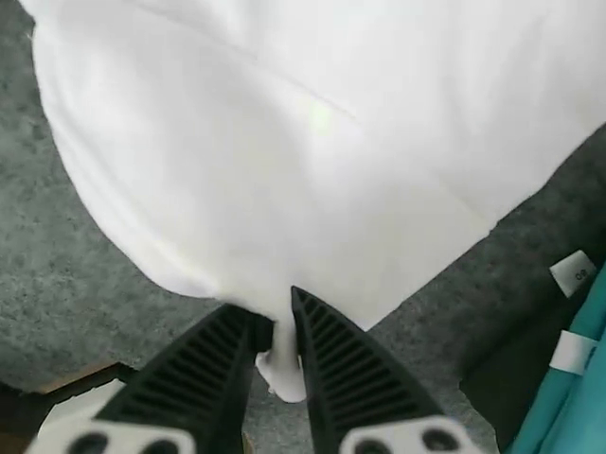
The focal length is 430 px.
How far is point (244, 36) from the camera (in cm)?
12.7
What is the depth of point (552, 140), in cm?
14.2
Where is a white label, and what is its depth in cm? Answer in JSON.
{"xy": [573, 359], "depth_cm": 15.2}
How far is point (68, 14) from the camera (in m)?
0.125
